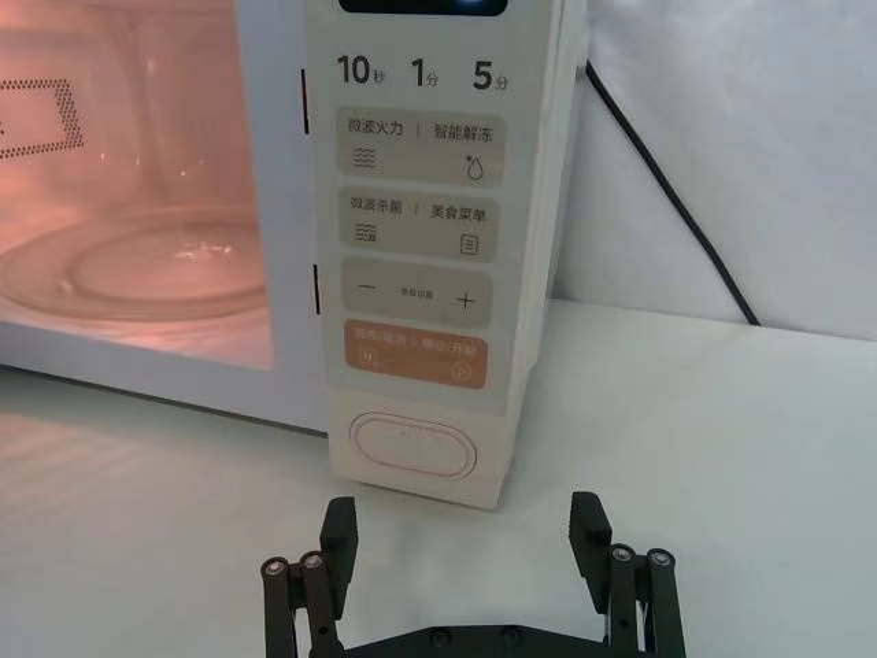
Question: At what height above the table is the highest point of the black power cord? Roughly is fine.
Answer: 0.19 m

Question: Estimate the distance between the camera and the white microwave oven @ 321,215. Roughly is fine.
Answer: 0.20 m

